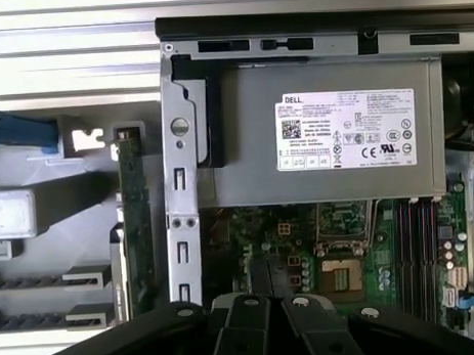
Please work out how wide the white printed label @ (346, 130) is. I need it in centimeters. Approximately 4.3 cm.
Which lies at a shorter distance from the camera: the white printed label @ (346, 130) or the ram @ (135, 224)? The white printed label is nearer.
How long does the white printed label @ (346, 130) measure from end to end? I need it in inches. About 3.1 in.
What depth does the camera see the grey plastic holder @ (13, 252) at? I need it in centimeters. It's roughly 36.3 cm from the lens.
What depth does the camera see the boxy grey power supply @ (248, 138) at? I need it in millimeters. It's about 222 mm away.
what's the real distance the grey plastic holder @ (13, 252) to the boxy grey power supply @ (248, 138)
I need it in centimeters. Approximately 27.1 cm.
